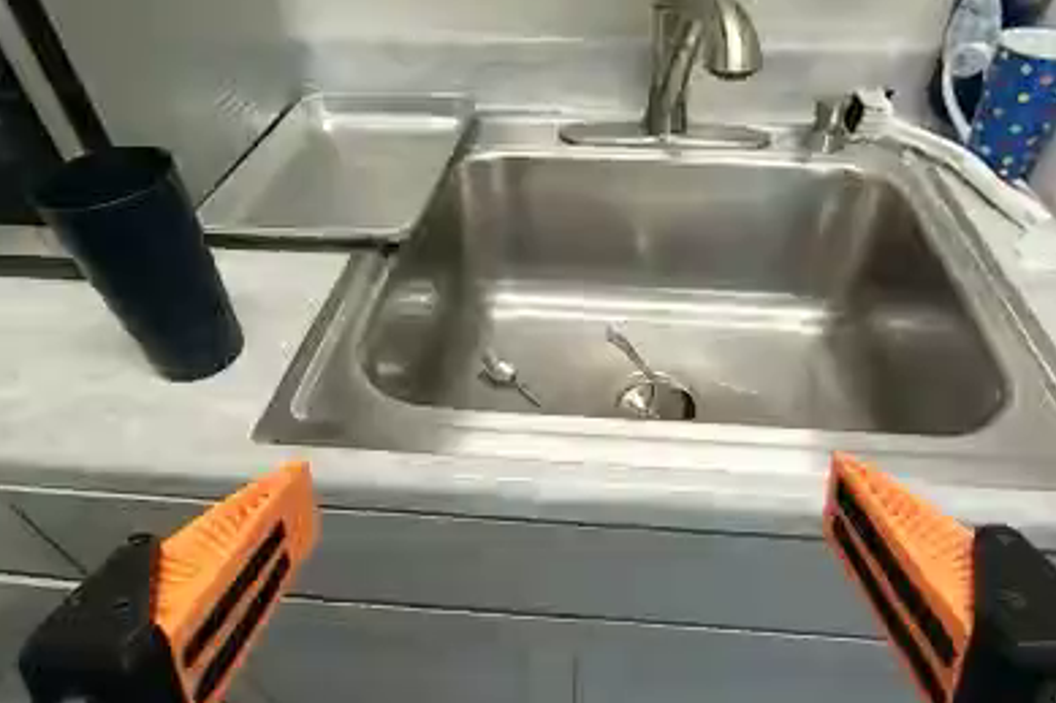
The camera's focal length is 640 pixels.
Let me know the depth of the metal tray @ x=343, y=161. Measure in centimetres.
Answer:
It's about 72 centimetres away.
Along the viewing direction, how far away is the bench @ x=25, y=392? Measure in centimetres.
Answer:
Roughly 48 centimetres from the viewpoint.
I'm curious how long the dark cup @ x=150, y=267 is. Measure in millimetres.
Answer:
It's about 173 millimetres long.
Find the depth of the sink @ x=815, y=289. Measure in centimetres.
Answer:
Close to 78 centimetres.
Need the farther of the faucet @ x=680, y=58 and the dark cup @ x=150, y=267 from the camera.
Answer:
The faucet lies farther out.
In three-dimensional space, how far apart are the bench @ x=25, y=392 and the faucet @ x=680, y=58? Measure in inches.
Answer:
Around 25 inches, point to point.
